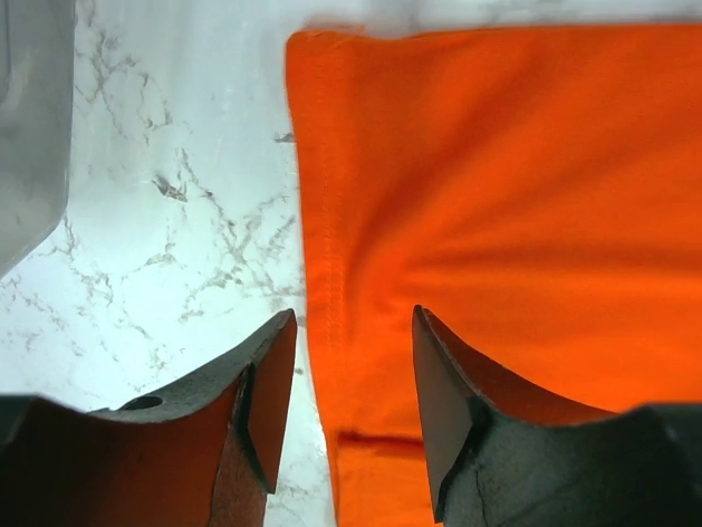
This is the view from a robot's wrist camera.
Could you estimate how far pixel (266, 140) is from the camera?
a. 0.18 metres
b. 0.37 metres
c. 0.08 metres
a.
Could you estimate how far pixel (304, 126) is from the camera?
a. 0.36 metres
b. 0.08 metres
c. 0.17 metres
c.
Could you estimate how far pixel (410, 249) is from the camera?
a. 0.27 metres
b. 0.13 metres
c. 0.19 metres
c.
